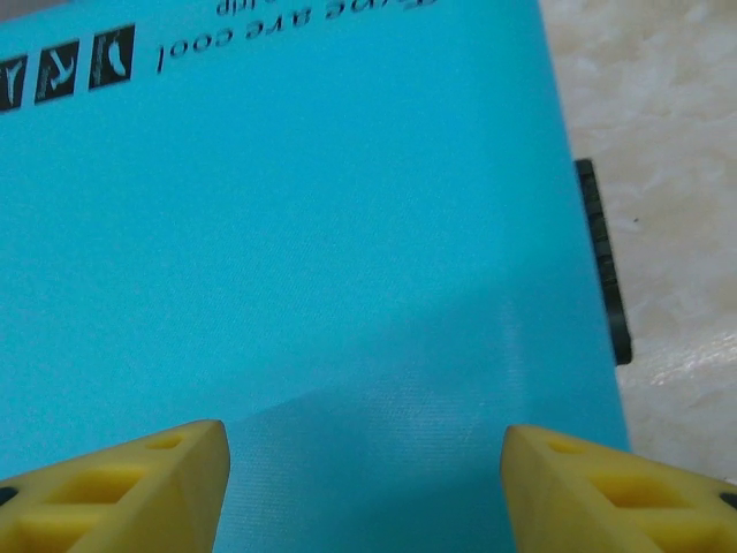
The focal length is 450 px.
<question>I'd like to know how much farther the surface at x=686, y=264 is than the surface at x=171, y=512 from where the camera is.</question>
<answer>Relative to the camera, the surface at x=686, y=264 is deeper than the surface at x=171, y=512 by 224 mm.</answer>
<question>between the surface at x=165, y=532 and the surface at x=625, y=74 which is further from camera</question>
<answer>Of the surface at x=165, y=532 and the surface at x=625, y=74, the one with the larger depth is the surface at x=625, y=74.</answer>
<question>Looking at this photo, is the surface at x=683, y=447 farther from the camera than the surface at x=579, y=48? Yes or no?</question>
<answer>No.</answer>
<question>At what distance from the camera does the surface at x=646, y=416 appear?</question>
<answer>The surface at x=646, y=416 is at a depth of 281 mm.</answer>
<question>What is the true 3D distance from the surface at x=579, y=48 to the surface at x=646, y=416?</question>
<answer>A straight line from the surface at x=579, y=48 to the surface at x=646, y=416 would be 272 mm long.</answer>
